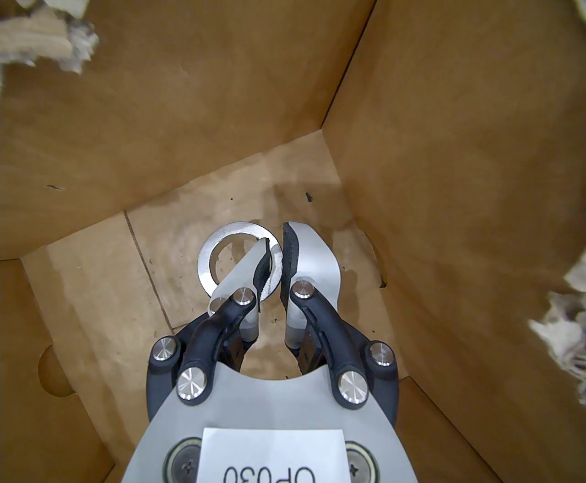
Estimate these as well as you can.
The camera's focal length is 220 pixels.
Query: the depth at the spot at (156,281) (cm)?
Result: 59.8 cm
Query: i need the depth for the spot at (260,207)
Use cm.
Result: 58.7 cm
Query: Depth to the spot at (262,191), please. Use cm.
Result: 58.7 cm
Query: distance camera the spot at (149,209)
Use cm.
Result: 59.5 cm
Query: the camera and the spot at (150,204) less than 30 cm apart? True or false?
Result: false
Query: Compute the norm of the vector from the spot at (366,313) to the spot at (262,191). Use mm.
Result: 437 mm
